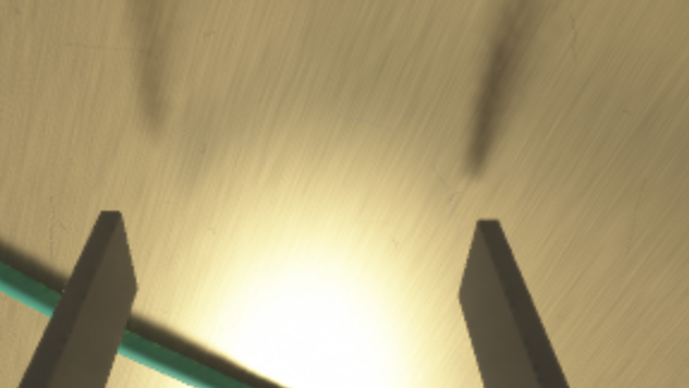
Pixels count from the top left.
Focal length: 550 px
Operator: Is the spot at (209, 374) leftward or rightward of the gripper? Answer in JSON.
Robot: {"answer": "left"}
Operator: Ignoring left-right and up-down, how far ahead of the fingers along the gripper's axis is the spot at (209, 374)? Answer in centimeters. Answer in JSON.
Robot: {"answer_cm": 0.7}
